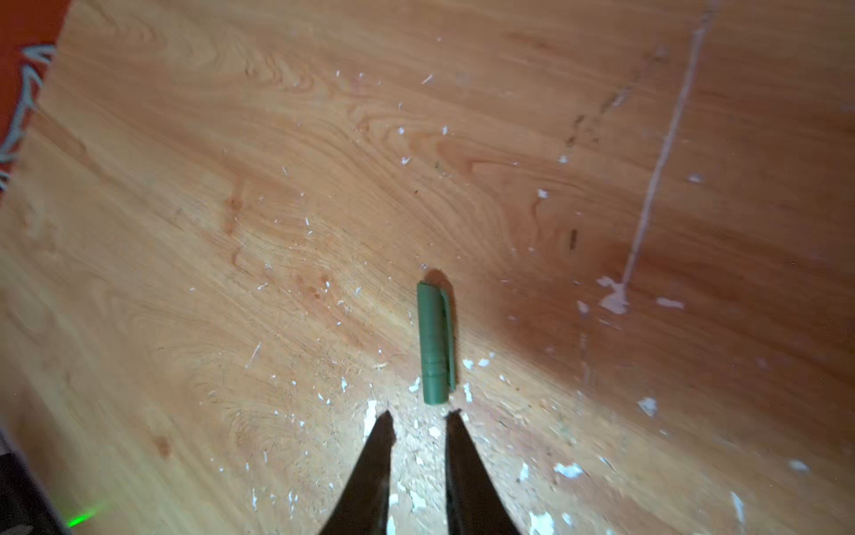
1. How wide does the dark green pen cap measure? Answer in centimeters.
1.8 cm.
